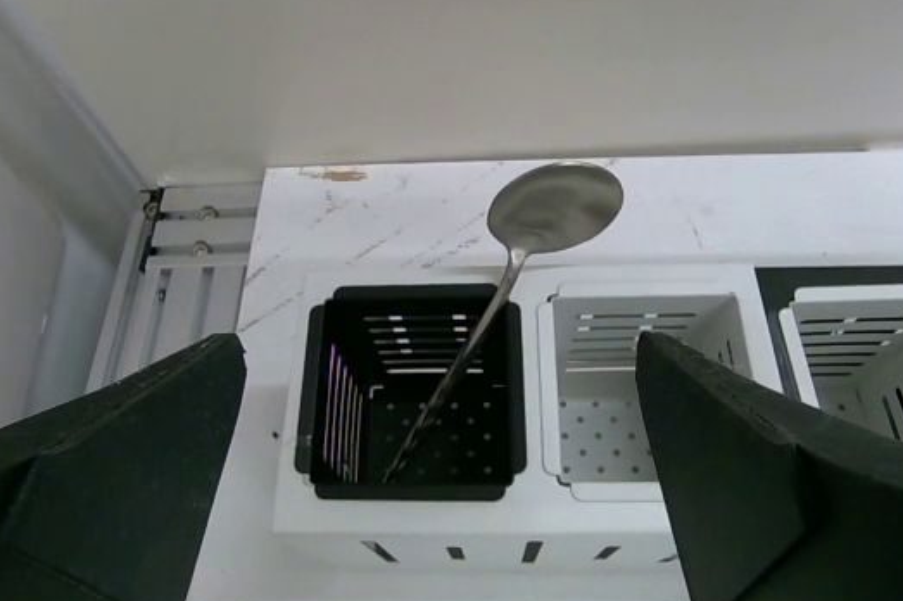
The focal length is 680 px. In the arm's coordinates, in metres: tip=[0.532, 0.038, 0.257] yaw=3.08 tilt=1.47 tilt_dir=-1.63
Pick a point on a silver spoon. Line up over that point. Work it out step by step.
Silver spoon: at (553, 208)
Going straight down, the gripper lands at: (457, 485)
Error right in the image ≈ 0.037 m
Error up in the image ≈ 0.084 m
Image right, in the arm's axes = (cos(yaw), sin(yaw)) = (cos(3.08), sin(3.08)) = (-0.998, 0.062)
Image up, in the arm's axes = (-sin(yaw), cos(yaw)) = (-0.062, -0.998)
Move = error right × image right + error up × image up = 0.037 × (-0.998, 0.062) + 0.084 × (-0.062, -0.998) = (-0.042, -0.082) m
Target = tip + move = (0.532, 0.038) + (-0.042, -0.082) = (0.490, -0.044) m
Length of the move = √((-0.042)² + (-0.082)²) = 0.092 m
Lined up already (within 0.02 m)? 0.092 ≥ 0.02, so no
